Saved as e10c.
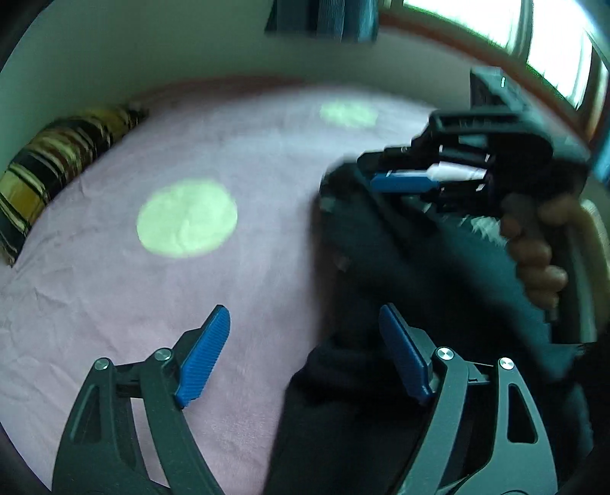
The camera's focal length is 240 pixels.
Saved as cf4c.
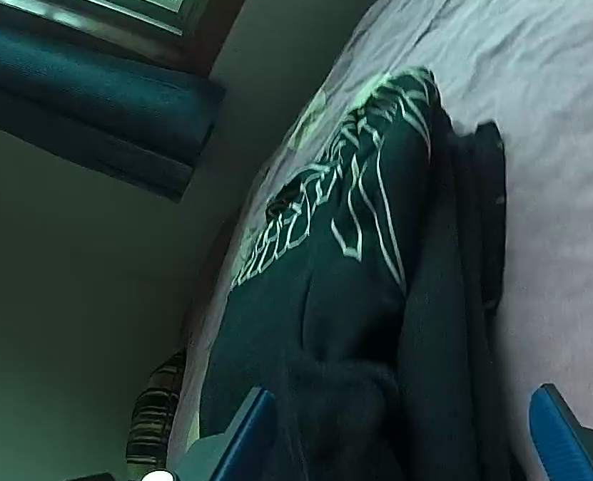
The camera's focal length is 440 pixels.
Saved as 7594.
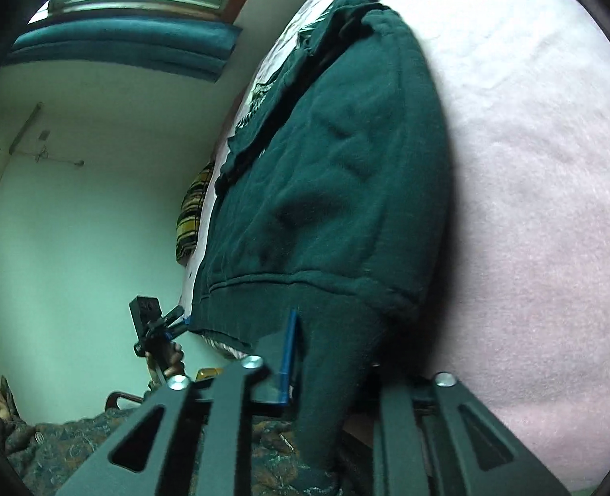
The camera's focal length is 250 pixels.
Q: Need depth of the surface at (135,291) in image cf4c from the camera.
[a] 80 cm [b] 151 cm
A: [b] 151 cm
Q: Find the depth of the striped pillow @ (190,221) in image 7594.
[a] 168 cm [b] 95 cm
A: [b] 95 cm
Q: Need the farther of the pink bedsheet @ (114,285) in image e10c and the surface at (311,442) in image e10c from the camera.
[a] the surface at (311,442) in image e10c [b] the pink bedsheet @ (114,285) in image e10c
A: [b] the pink bedsheet @ (114,285) in image e10c
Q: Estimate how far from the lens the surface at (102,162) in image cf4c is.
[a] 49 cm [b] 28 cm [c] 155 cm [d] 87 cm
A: [d] 87 cm
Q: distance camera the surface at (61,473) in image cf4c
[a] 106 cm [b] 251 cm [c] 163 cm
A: [a] 106 cm
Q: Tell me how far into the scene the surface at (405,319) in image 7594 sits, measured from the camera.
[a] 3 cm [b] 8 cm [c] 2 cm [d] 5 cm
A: [b] 8 cm
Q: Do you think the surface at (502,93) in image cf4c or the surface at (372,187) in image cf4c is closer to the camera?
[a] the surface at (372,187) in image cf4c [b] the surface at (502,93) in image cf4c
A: [a] the surface at (372,187) in image cf4c
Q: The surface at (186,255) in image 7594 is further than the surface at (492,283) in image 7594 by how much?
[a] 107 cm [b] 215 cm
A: [a] 107 cm
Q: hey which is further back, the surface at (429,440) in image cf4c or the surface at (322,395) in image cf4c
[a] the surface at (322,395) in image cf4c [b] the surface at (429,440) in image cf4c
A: [a] the surface at (322,395) in image cf4c
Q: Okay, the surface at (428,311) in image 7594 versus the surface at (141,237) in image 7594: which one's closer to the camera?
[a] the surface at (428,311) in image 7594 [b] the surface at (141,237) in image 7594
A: [a] the surface at (428,311) in image 7594
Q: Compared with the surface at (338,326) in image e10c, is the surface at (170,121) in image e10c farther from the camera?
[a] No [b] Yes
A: [b] Yes
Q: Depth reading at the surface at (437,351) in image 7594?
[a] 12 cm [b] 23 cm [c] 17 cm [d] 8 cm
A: [d] 8 cm
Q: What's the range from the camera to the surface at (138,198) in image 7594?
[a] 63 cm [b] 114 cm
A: [b] 114 cm
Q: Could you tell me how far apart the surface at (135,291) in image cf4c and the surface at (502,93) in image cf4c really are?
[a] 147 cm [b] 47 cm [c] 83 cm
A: [a] 147 cm
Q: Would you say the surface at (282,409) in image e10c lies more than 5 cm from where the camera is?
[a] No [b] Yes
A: [b] Yes
